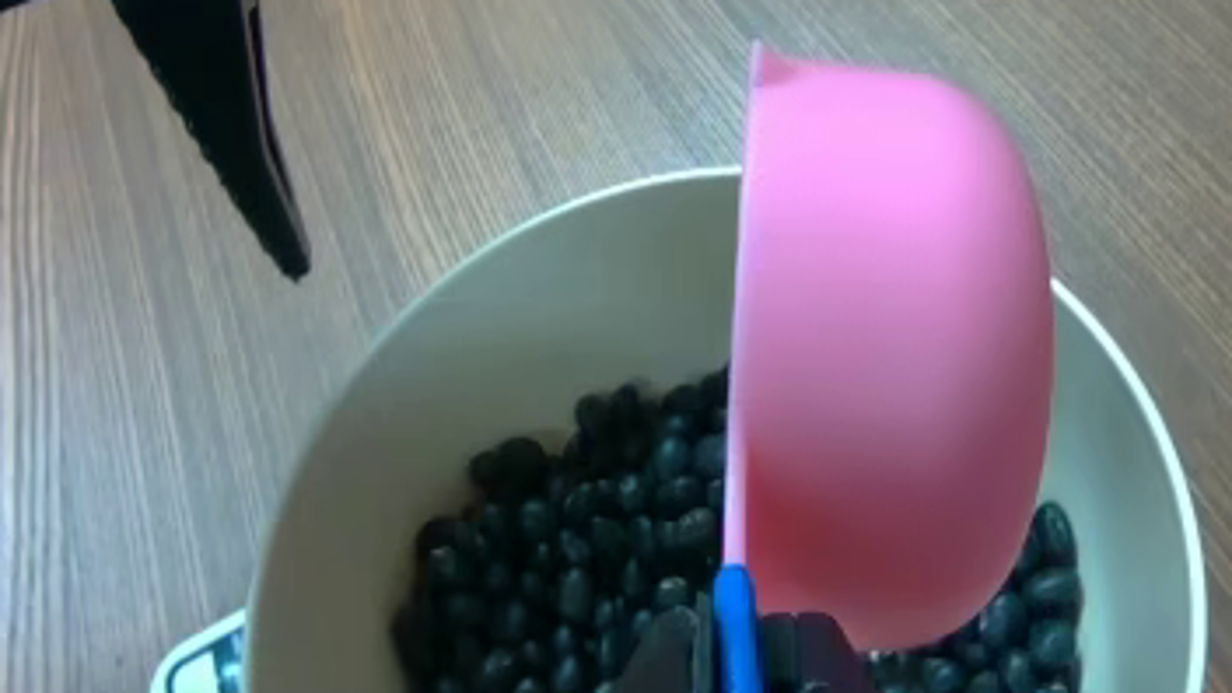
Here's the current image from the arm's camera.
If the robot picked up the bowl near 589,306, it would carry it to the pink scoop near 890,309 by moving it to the right in the frame.
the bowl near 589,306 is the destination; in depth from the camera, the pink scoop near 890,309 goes farther
